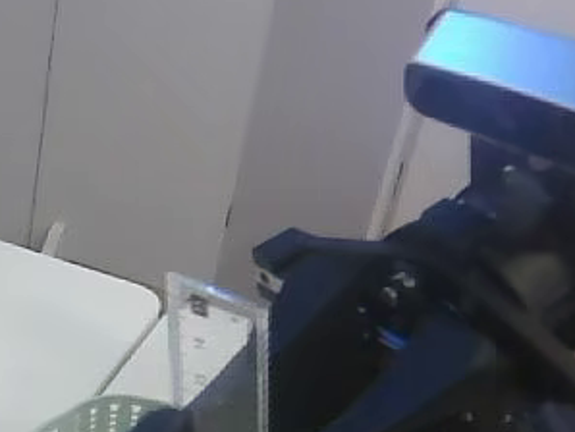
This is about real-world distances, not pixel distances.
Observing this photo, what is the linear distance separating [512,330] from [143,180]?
1.692 m

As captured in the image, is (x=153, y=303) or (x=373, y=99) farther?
(x=373, y=99)

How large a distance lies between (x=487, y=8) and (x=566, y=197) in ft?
3.935

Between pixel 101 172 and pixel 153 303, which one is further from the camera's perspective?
pixel 101 172

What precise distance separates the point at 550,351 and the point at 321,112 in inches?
56.10

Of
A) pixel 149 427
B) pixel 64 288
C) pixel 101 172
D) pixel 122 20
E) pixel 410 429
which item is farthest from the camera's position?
pixel 101 172

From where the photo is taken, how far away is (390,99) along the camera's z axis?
1.516 m

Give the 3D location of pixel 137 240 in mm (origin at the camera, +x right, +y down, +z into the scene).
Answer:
(-306, 50, 1968)

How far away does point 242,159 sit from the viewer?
1861mm

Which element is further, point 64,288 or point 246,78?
point 246,78

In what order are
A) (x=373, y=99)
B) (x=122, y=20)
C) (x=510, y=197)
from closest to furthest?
1. (x=510, y=197)
2. (x=373, y=99)
3. (x=122, y=20)

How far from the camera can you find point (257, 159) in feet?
5.958

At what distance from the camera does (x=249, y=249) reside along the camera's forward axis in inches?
74.01

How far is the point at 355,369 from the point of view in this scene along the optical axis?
0.293 metres

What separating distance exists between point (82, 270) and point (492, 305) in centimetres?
62.8

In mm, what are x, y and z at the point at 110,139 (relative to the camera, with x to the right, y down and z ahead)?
(-342, -148, 1874)

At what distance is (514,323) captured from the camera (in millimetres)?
251

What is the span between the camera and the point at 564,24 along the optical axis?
1419mm

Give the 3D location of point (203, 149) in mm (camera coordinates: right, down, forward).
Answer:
(-162, -129, 1854)

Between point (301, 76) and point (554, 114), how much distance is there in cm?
144.3

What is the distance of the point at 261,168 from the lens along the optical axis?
1809 millimetres

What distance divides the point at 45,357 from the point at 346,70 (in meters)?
0.976

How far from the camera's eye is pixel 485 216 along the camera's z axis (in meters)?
0.284
